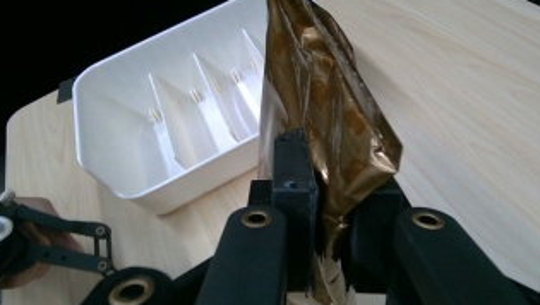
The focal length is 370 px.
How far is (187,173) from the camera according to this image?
1.010 ft

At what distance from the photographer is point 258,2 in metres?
0.375

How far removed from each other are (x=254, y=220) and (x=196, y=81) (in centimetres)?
35.7

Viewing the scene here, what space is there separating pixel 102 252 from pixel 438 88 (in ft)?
1.057

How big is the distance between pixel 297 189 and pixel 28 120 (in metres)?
0.537

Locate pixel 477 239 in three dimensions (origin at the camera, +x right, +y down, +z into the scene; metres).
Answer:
(0.150, 0.063, 0.267)

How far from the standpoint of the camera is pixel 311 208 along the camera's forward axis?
0.078 metres

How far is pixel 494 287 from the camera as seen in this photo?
2.10 inches

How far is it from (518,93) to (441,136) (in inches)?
3.30

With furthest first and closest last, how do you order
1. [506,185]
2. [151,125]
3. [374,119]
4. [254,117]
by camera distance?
[151,125] → [254,117] → [506,185] → [374,119]

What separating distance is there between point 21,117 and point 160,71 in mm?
257

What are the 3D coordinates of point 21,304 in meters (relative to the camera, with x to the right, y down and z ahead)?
(-0.219, 0.133, 0.341)

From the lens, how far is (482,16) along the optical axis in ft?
1.289

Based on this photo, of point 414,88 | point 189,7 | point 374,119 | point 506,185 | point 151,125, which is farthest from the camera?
point 189,7

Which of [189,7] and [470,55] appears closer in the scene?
[470,55]

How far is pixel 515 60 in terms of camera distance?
1.138 feet

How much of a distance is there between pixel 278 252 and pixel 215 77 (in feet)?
1.197

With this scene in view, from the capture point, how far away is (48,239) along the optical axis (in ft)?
0.828

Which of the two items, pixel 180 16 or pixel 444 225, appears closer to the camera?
pixel 444 225

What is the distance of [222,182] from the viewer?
0.344 m

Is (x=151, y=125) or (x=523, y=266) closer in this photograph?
(x=523, y=266)

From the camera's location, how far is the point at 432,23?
407mm

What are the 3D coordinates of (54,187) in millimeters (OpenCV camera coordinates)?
(-235, 38, 415)
